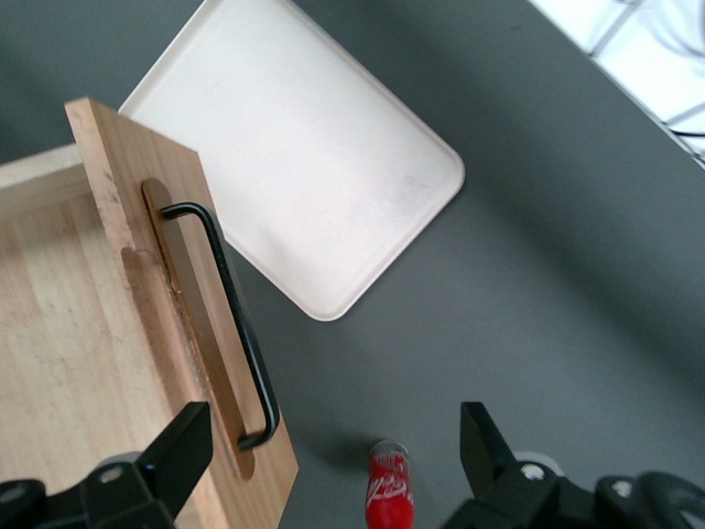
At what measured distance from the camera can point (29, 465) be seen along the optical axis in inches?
12.57

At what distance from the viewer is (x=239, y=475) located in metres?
0.25

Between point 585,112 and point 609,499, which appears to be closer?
point 609,499

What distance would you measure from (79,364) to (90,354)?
11 millimetres

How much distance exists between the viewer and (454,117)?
1.676 feet

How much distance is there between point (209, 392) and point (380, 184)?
0.35m

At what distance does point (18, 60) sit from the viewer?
0.54 m

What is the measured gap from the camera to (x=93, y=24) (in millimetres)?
530

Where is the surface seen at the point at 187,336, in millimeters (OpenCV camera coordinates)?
(-94, 40, 234)

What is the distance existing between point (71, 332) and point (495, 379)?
1.508 ft

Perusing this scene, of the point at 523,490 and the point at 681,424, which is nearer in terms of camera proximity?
the point at 523,490

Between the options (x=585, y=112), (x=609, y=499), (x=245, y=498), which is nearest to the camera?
(x=609, y=499)

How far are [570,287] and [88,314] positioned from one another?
506 millimetres

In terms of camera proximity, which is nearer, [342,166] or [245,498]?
[245,498]

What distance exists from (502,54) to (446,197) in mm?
180

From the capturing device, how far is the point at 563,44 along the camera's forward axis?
1.622 feet

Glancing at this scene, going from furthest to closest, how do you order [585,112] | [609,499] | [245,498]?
1. [585,112]
2. [245,498]
3. [609,499]

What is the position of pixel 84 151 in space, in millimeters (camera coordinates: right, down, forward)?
(-141, -59, 217)

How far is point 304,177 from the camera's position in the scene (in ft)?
1.74

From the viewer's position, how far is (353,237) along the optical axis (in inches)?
21.01

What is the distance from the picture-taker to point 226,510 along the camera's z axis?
0.750ft

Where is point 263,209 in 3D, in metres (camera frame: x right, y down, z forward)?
(-0.119, -0.070, 0.537)

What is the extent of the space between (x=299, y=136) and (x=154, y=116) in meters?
0.19
